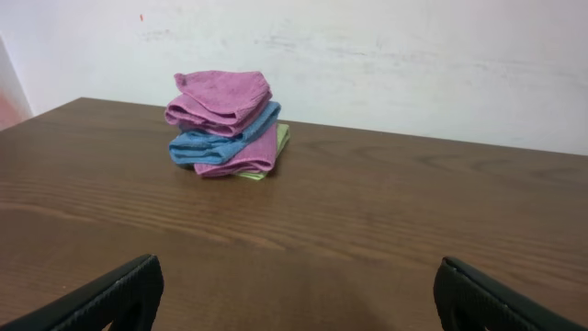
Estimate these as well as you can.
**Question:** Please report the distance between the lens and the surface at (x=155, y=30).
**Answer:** 62.2 cm

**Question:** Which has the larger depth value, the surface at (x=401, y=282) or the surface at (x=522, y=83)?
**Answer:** the surface at (x=522, y=83)

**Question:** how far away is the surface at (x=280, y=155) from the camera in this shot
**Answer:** 49.7 cm

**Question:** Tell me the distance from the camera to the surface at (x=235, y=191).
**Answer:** 40.7 cm

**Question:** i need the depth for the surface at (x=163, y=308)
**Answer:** 25.7 cm

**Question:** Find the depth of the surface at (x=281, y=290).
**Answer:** 28.0 cm

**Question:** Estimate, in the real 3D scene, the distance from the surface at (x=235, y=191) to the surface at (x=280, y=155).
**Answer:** 11.9 cm

